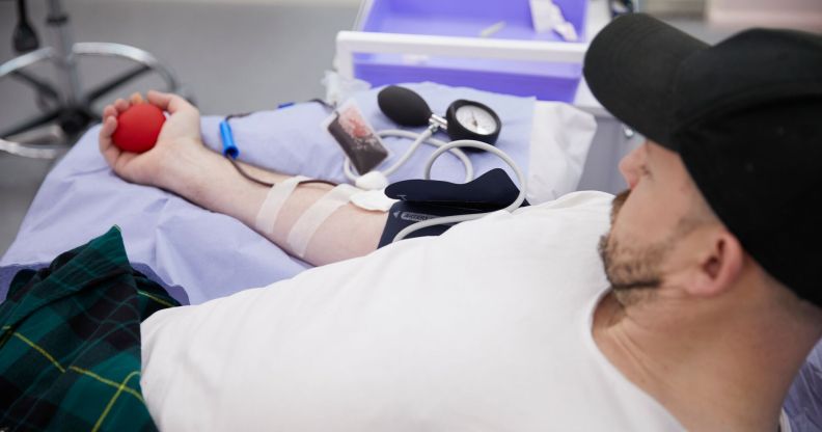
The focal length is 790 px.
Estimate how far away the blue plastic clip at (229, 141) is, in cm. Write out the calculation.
Edges: (221, 120), (234, 159)
Real size: about 7.2 cm
Size in pixels = sqrt((234 - 221)^2 + (159 - 120)^2) = 41 px
Depth = focal length * real size / size in pixels = 790 * 7.2 / 41 = 138.7 cm
